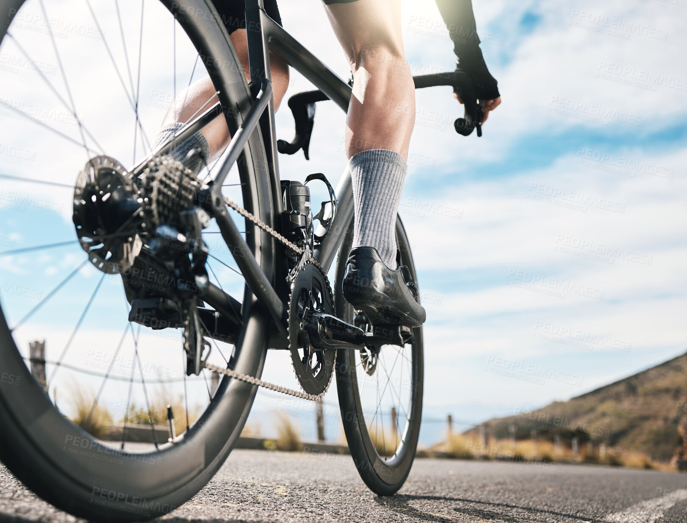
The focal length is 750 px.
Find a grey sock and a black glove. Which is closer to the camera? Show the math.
Grey sock: pixel (377, 200), depth: about 117.4 cm
Black glove: pixel (478, 75), depth: about 151.0 cm
Compare the depths: 117.4 < 151.0
Answer: grey sock
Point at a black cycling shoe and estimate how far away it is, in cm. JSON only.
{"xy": [381, 290], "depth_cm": 112.1}
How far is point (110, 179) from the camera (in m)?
0.876
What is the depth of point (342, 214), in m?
1.363
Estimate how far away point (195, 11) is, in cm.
103.0
